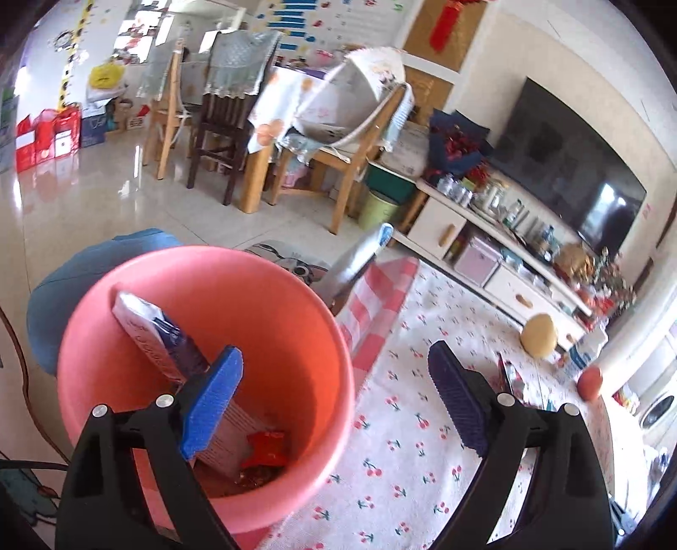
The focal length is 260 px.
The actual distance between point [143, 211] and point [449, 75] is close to 77.5 inches.
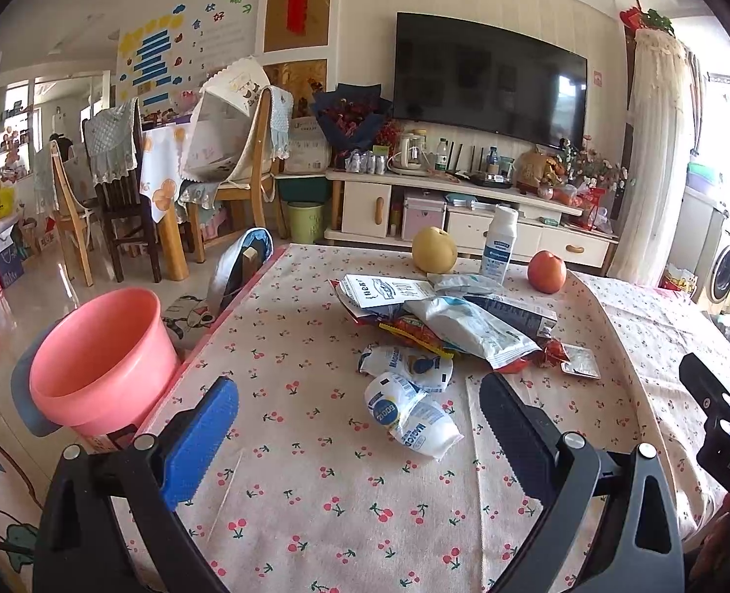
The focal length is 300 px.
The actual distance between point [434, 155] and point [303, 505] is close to 67.1 inches.
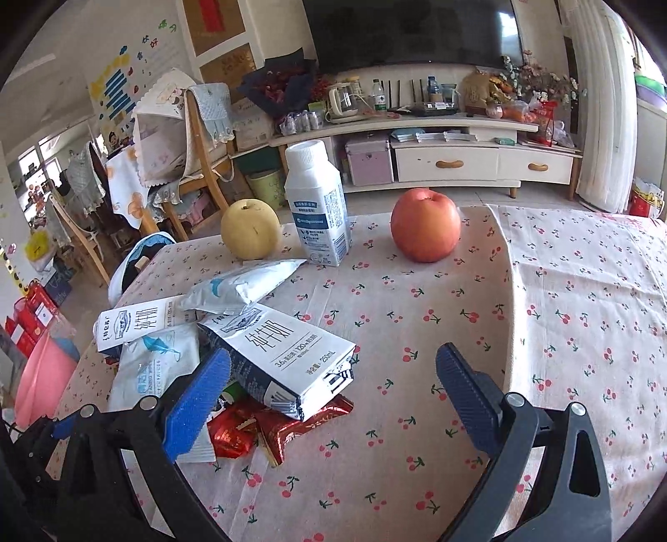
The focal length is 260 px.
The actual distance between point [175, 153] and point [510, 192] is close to 74.1 inches.
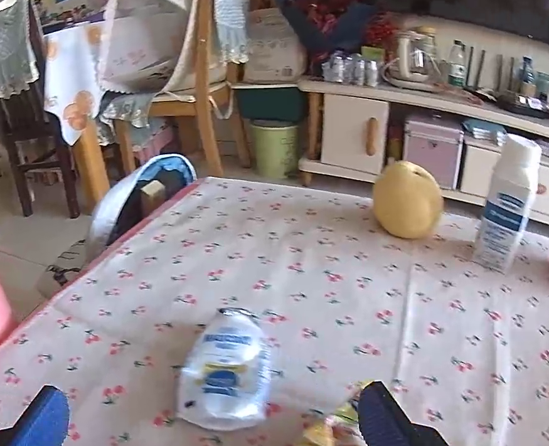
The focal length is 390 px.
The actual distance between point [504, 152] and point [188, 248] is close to 13.3 inches.
